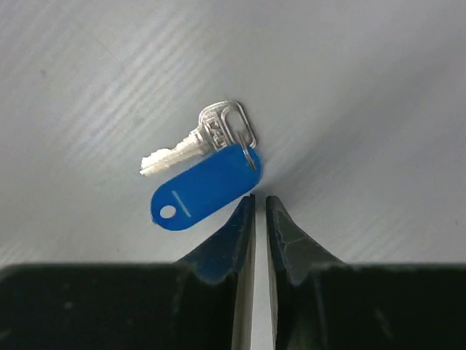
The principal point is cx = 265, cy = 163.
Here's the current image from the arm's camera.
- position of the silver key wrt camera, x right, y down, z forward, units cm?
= (-2.1, -1.3, 14.5)
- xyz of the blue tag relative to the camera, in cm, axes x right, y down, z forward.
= (-2.6, 1.1, 13.9)
